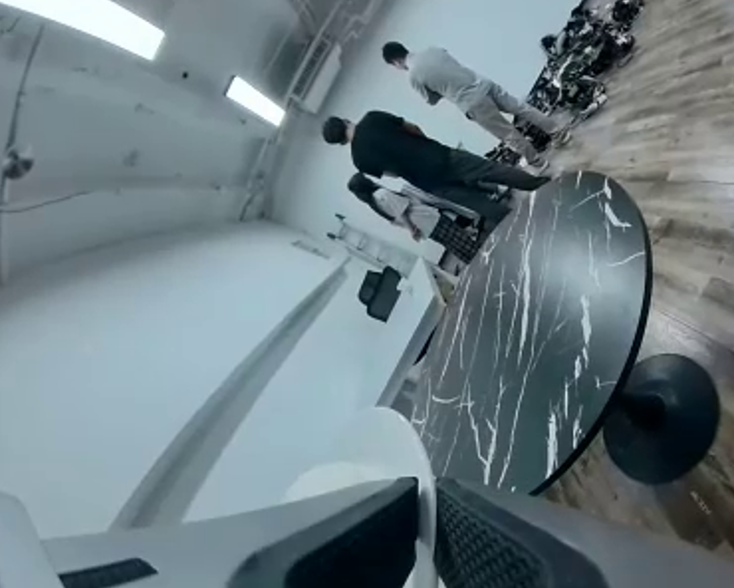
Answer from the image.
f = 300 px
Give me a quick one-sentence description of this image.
A tilted wrist-camera view of a white-walled room shows a gripper holding a white object near a round dark table with white veins, with people standing in the background.

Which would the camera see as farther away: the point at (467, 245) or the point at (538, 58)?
I think the point at (538, 58).

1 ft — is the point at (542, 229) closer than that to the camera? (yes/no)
no

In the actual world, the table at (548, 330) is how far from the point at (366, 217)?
About 14.8 ft, straight-line.

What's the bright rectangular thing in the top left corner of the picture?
a ceiling light

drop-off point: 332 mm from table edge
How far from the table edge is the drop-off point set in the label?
332 mm

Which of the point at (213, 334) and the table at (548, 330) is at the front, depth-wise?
the table at (548, 330)

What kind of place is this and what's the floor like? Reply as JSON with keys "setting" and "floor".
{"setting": "indoor room with white walls", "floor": "wood-look planks"}

